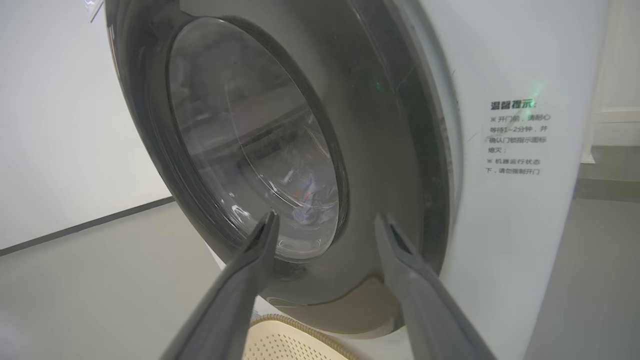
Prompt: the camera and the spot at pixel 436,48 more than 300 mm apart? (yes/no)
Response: no

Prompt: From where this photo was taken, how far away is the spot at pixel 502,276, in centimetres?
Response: 17.9 cm

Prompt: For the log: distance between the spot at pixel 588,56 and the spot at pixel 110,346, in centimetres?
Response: 101.2 cm

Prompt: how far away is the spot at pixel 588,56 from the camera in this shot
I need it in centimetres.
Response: 10.4 cm

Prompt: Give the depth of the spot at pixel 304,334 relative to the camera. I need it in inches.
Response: 16.4 in

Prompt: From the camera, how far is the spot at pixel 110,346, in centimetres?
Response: 63.1 cm

